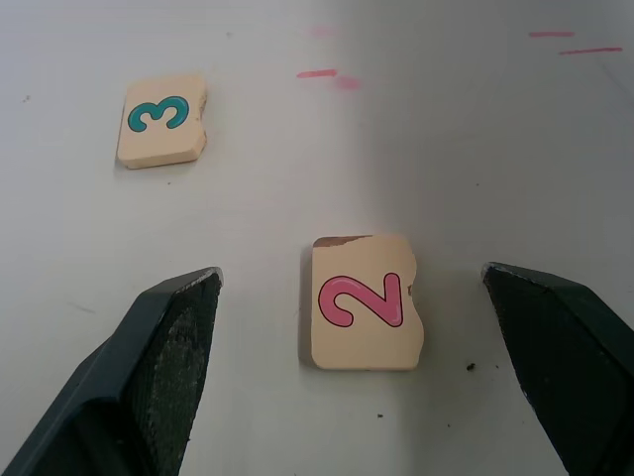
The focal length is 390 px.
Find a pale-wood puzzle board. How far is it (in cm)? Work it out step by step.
Location: (367, 326)
Edge pixels: (367, 236), (367, 369)
Span in the image = 369 − 236 = 133 px
Real span ≈ 3.6 cm
Depth = focal length × real span ÷ span in the image = 390 × 3.6 ÷ 133 = 10.6 cm
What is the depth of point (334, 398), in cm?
9.8
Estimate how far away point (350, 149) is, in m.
0.137
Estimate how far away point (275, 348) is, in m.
0.104
